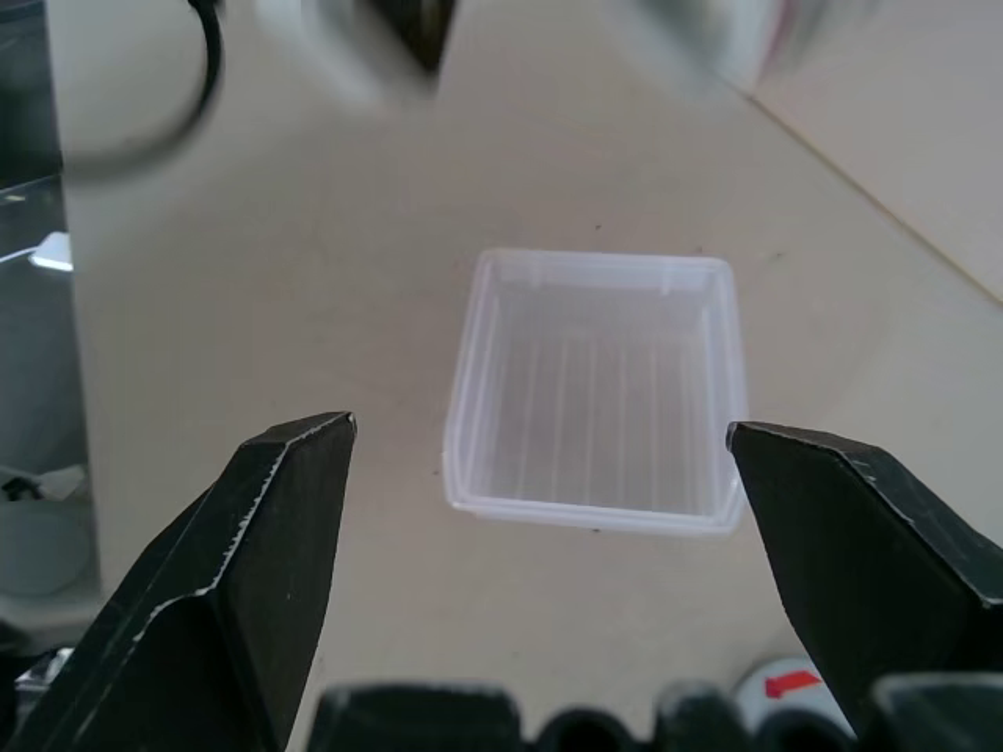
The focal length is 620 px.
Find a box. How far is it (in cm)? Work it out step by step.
Location: (599, 389)
Opposite edges: (454, 386), (745, 398)
Size in the image = sqrt((745 - 454)^2 + (398 - 386)^2) = 291 px
True size ≈ 12.0 cm
Distance = focal length * true size / size in the image = 620 * 12.0 / 291 = 25.6 cm
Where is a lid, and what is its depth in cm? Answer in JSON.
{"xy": [778, 683], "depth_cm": 20.5}
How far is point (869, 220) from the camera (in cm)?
31.7
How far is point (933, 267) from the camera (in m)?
0.298
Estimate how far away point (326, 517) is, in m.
0.089
